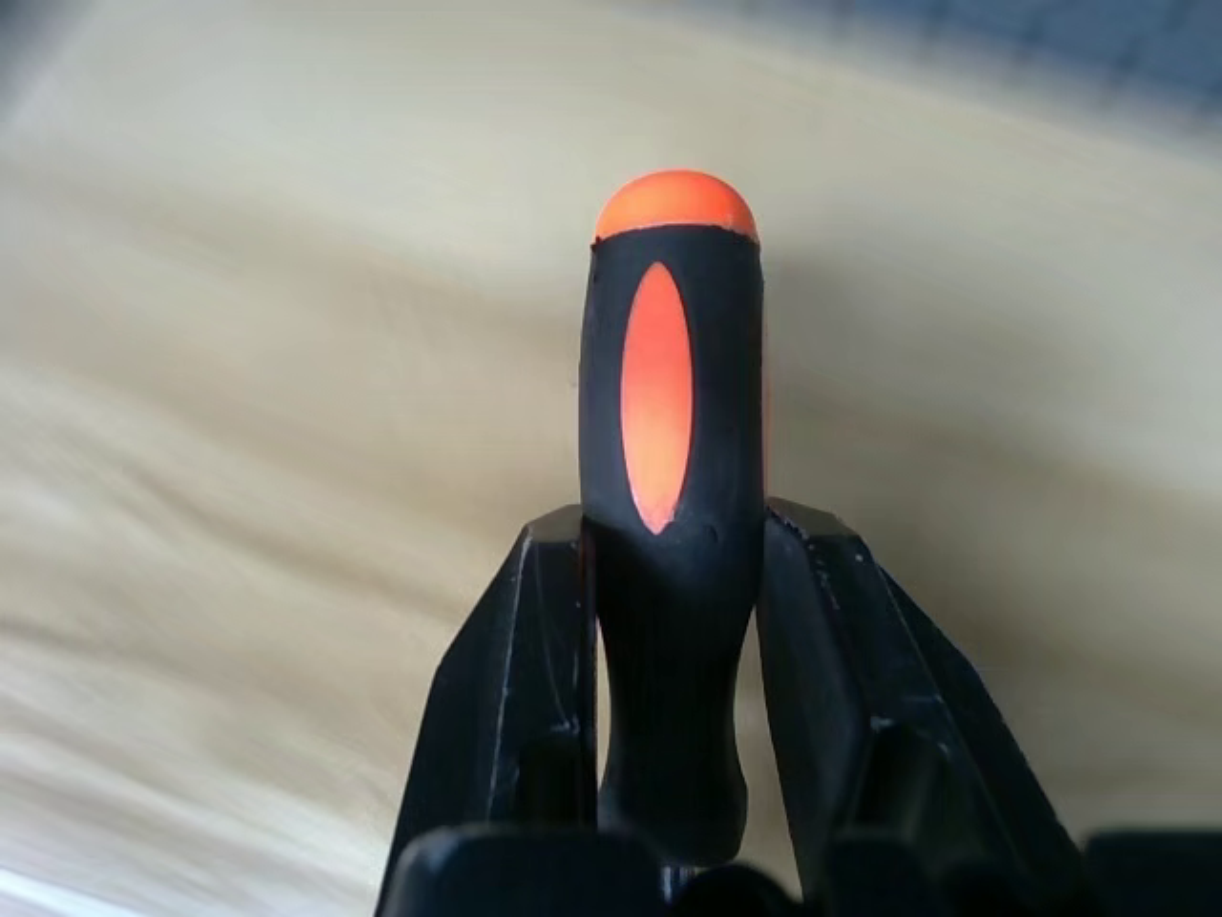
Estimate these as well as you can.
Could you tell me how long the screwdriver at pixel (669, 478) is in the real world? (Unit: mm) 89 mm or so.
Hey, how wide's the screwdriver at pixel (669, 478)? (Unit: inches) The screwdriver at pixel (669, 478): about 0.9 in.
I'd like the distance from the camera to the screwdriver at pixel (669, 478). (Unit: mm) 91 mm.
